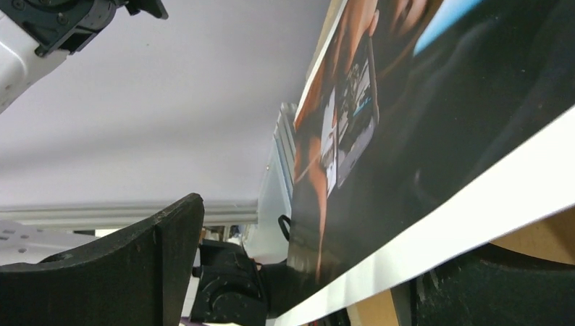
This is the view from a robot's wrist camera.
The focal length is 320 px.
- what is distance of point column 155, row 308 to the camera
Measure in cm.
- 9.5 cm
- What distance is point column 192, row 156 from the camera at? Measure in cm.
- 60.6 cm
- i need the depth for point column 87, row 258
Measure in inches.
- 2.8 in
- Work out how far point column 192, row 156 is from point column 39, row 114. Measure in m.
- 0.242 m
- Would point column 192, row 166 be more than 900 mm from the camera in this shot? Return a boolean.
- False
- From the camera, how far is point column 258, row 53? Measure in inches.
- 18.5 in
